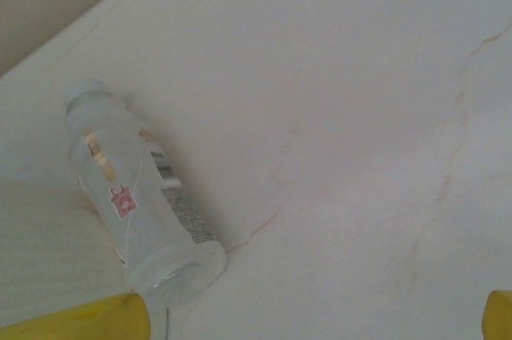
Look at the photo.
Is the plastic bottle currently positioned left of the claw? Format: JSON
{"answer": true}
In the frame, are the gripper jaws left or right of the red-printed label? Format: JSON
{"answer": "right"}
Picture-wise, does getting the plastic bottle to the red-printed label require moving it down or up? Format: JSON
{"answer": "up"}
